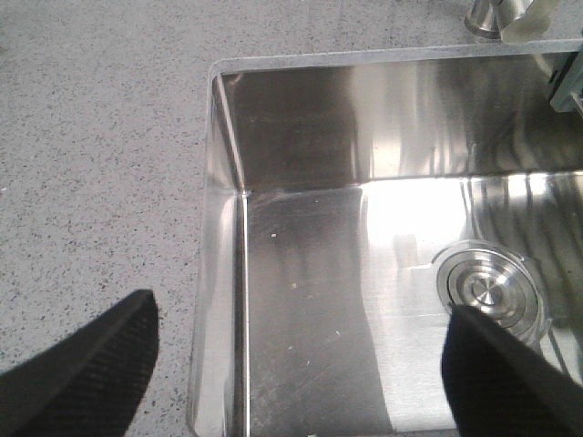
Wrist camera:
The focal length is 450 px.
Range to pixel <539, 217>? 57.4 cm.
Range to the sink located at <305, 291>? 51.5 cm.
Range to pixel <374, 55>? 45.4 cm.
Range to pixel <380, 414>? 44.5 cm.
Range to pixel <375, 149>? 56.0 cm.
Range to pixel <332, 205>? 58.4 cm.
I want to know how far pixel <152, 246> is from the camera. 32.0 cm.
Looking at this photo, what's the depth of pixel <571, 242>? 55.3 cm.
